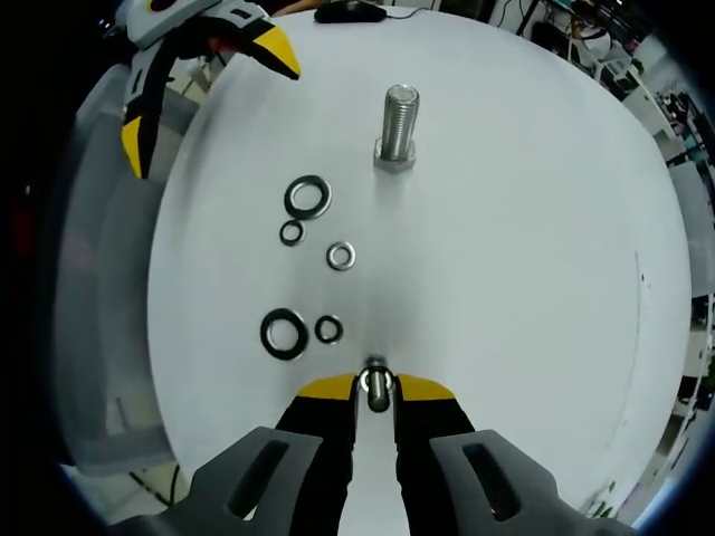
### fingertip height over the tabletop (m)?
To bring its tips level with the tabletop, the hand must descend 0.023 metres.

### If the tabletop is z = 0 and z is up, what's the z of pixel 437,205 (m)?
Pixel 437,205 is 0.000 metres above the tabletop.

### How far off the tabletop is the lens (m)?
The camera is 0.155 metres above the tabletop.

